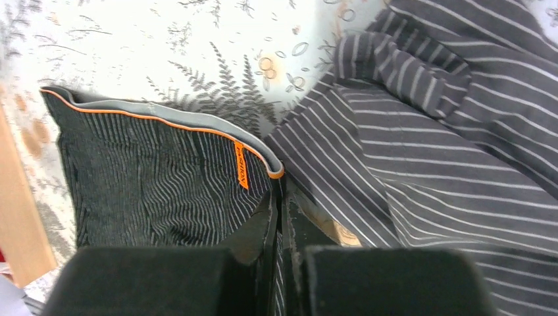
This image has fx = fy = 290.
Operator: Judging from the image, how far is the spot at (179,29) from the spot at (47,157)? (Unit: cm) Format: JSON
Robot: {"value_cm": 28.4}
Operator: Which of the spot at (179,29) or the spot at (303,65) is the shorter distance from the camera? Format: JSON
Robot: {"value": "spot at (303,65)"}
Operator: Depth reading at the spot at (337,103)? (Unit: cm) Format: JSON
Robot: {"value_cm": 15.7}
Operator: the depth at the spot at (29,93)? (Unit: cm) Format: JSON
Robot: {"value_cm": 31.4}
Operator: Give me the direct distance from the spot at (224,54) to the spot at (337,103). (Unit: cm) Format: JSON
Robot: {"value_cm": 8.6}
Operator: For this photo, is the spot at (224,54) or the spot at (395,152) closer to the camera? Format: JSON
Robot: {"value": "spot at (395,152)"}
